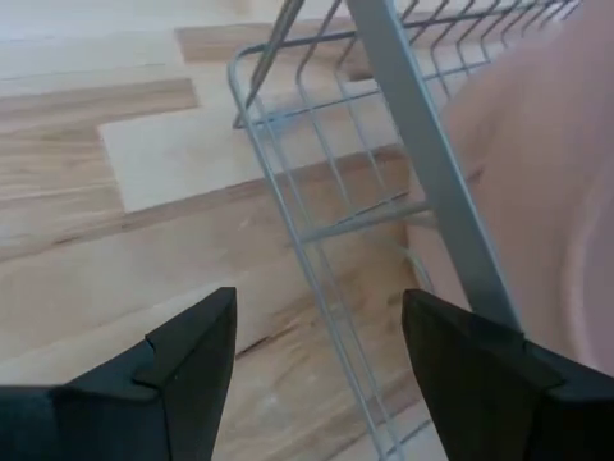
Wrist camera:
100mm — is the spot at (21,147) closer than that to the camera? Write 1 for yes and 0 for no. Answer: 0
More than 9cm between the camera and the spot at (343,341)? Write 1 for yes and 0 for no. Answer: 1
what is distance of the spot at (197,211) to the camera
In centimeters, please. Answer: 20.3
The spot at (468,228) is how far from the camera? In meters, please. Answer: 0.091
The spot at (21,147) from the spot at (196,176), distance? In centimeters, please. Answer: 7.7
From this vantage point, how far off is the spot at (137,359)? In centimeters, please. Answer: 6.4
